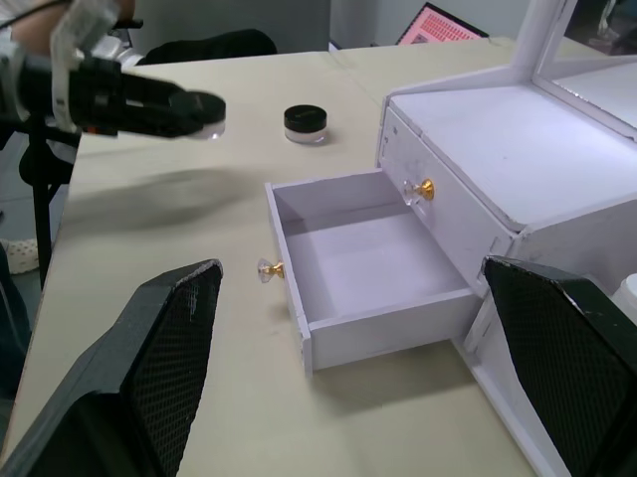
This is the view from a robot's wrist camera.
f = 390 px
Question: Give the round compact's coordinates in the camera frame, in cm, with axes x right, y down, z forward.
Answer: (-1.7, -14.0, 48.0)

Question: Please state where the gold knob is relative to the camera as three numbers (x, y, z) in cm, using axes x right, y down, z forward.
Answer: (-3.9, 2.6, 28.7)

